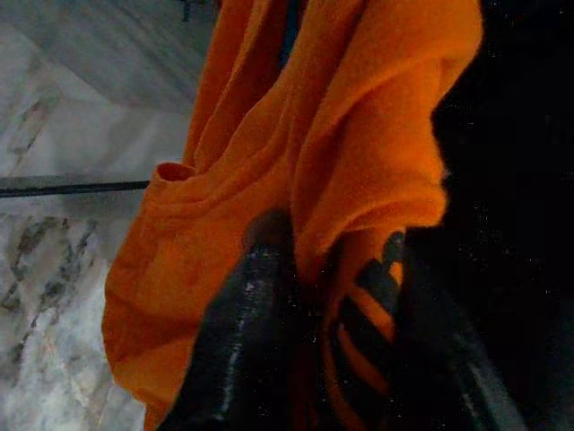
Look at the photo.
Along the camera's optical axis, how much farther is the surface at [253, 180] than the surface at [311, 408] (cm)? Answer in JSON. Answer: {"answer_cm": 4.4}
Distance from the surface at [294, 199] to the orange cloth located at [350, 135] (cm)? Answer in JSON. Answer: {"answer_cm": 1.6}
depth from camera for the surface at [27, 369]
In cm, please. Answer in JSON. Answer: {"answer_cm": 59.7}
